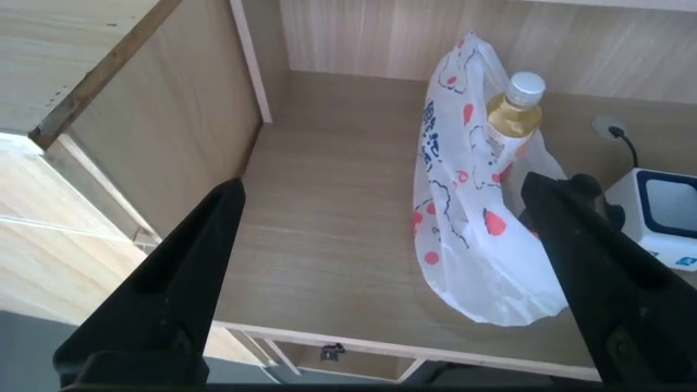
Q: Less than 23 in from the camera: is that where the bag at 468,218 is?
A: Yes.
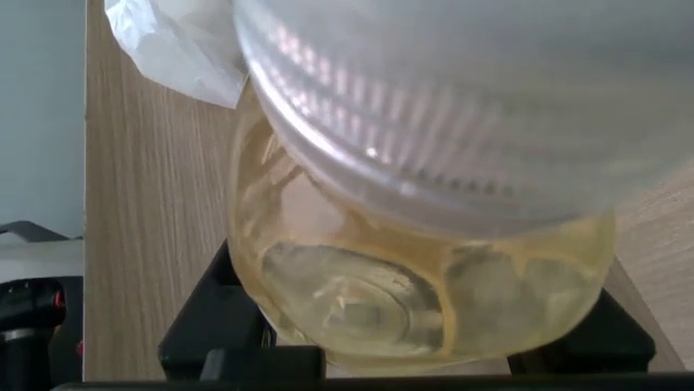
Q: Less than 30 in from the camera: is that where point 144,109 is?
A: Yes.
